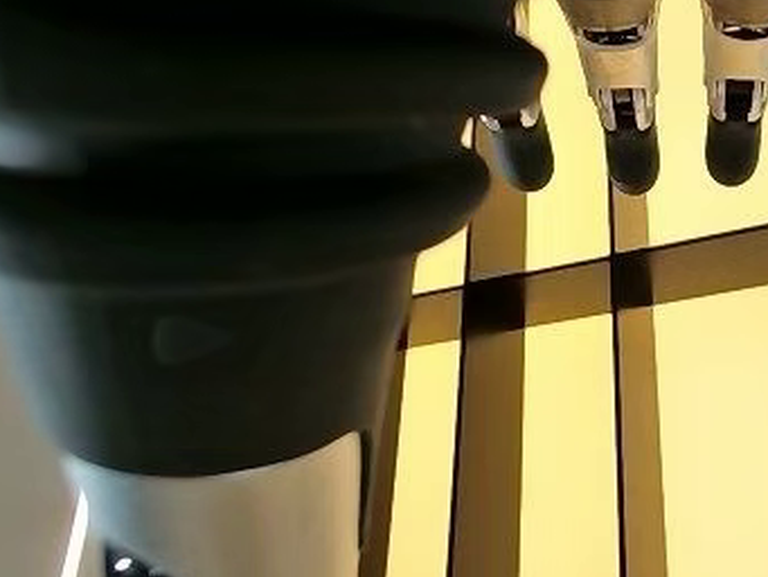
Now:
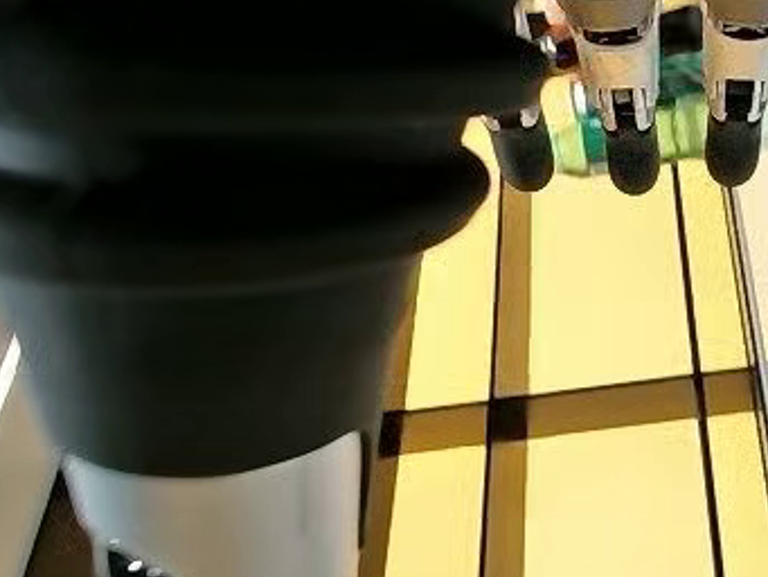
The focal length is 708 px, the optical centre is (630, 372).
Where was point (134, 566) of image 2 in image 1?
on the gripper
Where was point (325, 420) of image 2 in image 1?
on the gripper
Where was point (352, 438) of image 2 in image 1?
on the gripper
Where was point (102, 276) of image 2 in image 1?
on the gripper
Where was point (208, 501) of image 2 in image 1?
on the gripper
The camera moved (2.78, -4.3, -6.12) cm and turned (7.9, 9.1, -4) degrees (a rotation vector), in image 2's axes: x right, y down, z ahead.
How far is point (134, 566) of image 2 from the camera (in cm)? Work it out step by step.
Same point in image 1: it moves with the camera, so can't triangulate
Estimated depth: about 6.7 cm
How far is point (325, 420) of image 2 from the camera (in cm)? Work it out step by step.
Same point in image 1: it moves with the camera, so can't triangulate
Estimated depth: about 6.5 cm
